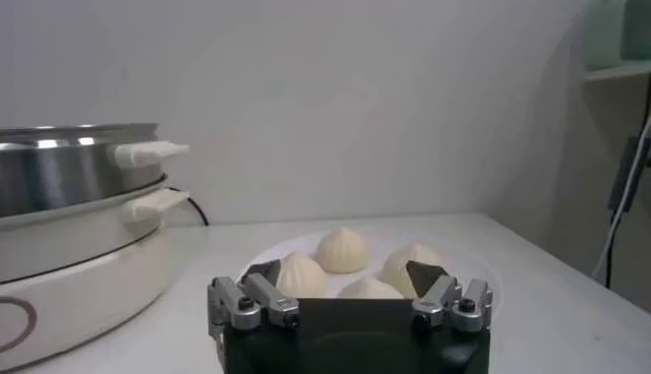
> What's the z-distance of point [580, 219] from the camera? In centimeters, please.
76.5 centimeters.
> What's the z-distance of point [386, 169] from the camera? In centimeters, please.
71.8 centimeters.
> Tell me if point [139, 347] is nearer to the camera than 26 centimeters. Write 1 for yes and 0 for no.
0
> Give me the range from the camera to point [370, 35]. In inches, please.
25.6 inches.
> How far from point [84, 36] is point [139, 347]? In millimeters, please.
610 millimeters.
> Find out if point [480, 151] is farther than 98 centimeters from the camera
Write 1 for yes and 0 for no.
0
